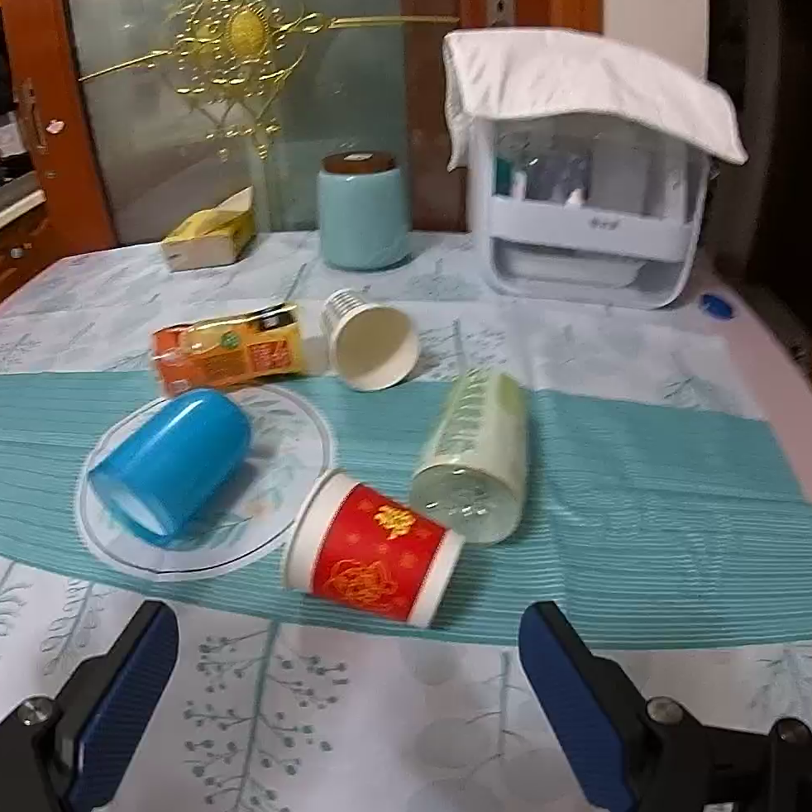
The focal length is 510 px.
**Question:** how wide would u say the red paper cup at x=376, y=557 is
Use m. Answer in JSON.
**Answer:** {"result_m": 0.077}

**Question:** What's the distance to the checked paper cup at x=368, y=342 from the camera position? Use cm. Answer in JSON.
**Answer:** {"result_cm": 39.6}

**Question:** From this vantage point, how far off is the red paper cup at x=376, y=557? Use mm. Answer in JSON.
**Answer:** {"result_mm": 235}

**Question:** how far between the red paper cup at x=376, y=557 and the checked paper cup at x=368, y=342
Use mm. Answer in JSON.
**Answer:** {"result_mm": 215}

